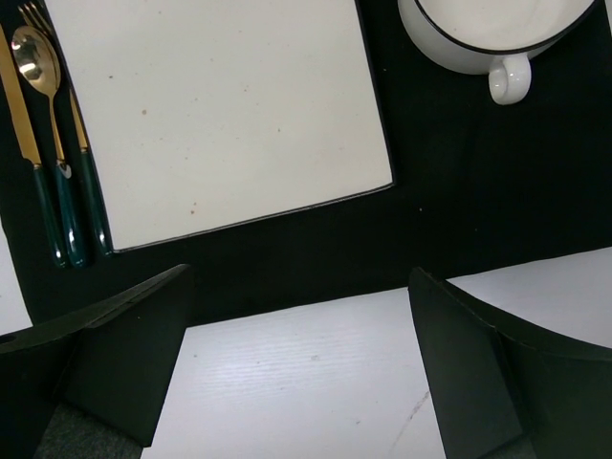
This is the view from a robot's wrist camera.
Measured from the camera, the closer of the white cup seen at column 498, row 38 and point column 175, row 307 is point column 175, row 307.
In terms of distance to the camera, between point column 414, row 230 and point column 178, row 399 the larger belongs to point column 178, row 399.
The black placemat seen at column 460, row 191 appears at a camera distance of 0.252 m.
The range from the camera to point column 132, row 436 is 0.102 m.
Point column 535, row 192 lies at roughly 0.244 m from the camera.
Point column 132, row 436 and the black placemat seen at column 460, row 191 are 0.226 m apart.
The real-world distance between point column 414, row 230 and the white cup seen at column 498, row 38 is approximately 0.131 m.
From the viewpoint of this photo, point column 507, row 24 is 0.229 m away.
